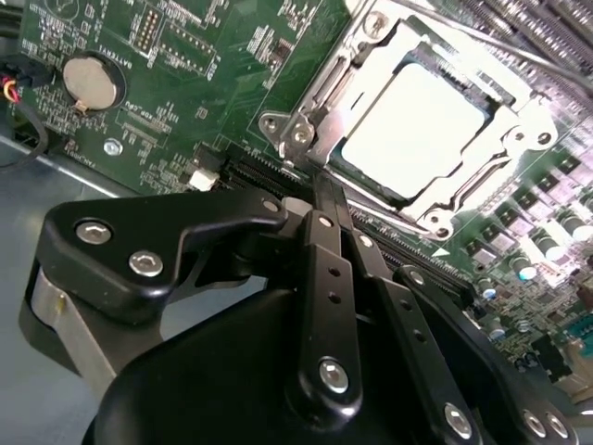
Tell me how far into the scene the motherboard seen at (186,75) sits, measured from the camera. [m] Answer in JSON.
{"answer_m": 0.140}
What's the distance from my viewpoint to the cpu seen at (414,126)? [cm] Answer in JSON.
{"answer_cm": 13.8}
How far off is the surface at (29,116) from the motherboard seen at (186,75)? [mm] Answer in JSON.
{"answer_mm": 60}
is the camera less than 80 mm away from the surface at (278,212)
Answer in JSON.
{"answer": false}
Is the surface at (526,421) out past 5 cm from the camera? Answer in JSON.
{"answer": true}
